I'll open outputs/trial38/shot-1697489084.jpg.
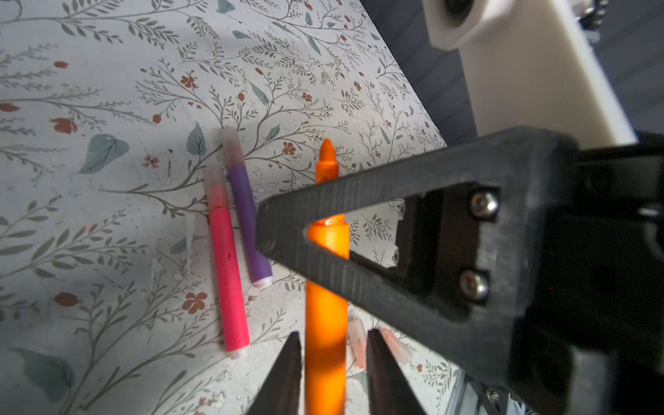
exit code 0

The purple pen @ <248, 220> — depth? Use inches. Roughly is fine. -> 8 in.
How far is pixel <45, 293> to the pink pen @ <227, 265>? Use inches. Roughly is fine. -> 3 in.
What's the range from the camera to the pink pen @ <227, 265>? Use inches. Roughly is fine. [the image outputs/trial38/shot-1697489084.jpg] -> 7 in.
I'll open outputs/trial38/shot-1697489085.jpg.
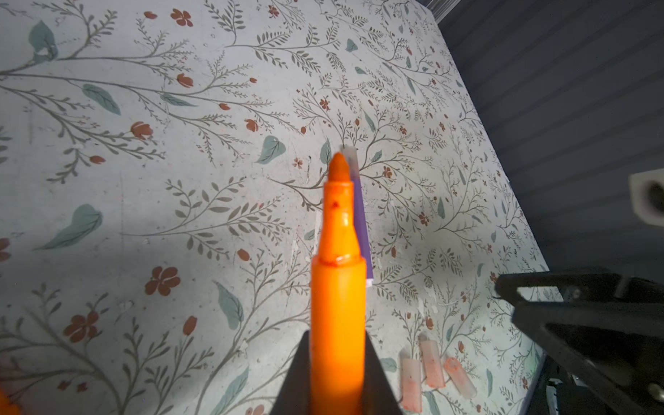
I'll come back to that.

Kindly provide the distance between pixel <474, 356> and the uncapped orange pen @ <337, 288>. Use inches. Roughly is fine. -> 12 in.
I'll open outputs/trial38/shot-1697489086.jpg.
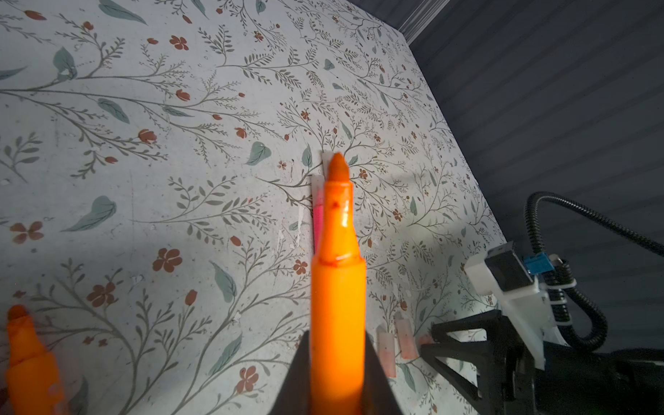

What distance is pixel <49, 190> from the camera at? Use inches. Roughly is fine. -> 6 in.
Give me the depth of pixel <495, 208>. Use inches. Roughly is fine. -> 25 in.
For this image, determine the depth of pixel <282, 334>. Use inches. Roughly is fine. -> 8 in.
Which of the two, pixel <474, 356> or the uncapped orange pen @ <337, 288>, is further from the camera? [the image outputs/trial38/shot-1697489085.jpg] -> Pixel <474, 356>.
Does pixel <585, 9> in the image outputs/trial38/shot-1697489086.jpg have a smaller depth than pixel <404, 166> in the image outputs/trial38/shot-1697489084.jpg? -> No.
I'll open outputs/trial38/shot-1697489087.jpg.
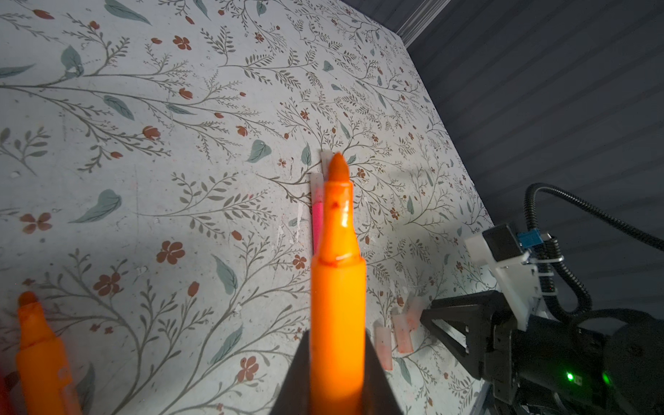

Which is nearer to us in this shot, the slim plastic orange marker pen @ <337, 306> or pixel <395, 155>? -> The slim plastic orange marker pen @ <337, 306>.
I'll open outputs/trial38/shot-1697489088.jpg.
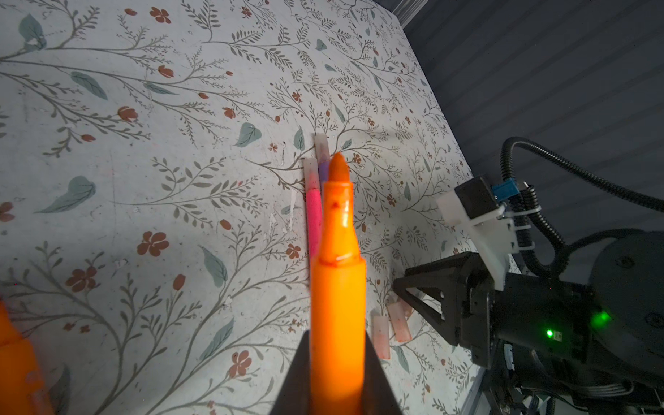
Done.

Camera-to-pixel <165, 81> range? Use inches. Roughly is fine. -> 8 in.
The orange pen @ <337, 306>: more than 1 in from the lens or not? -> Yes.
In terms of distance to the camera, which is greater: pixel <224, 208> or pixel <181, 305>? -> Pixel <224, 208>.
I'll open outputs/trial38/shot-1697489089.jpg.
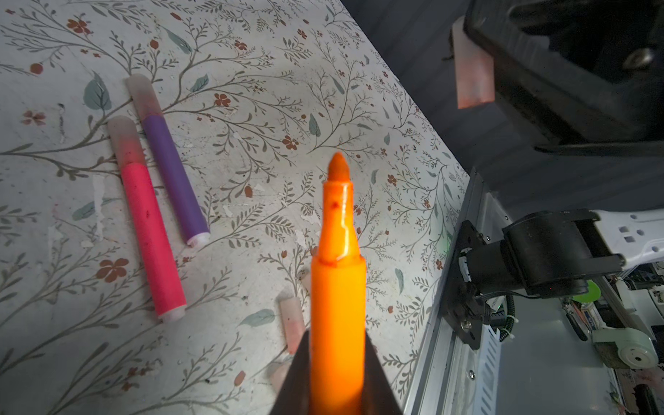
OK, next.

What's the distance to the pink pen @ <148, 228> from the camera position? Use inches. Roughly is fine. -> 6 in.
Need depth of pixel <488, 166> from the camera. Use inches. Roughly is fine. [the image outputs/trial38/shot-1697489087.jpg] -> 25 in.
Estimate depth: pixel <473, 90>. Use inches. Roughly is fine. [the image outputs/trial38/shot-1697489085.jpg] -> 25 in.
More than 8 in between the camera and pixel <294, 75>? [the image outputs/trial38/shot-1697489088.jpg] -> Yes.
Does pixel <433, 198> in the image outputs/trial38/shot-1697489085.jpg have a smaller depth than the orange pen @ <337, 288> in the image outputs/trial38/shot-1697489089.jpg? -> No.
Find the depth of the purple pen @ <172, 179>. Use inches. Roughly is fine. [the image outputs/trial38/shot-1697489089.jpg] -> 7 in.
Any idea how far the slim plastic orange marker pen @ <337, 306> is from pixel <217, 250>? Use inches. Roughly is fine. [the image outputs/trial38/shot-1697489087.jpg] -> 6 in.
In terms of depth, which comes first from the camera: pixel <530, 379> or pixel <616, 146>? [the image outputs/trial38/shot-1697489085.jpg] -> Pixel <530, 379>.
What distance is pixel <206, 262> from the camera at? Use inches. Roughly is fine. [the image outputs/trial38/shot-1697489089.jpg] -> 7 in.
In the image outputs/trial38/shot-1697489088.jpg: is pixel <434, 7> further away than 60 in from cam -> No.
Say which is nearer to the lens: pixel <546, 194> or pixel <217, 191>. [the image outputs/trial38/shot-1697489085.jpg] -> Pixel <217, 191>.
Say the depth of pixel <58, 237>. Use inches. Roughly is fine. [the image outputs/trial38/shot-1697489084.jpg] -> 6 in.
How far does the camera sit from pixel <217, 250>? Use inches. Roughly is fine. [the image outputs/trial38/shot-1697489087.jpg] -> 8 in.
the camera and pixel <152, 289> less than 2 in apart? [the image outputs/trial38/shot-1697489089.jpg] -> No.
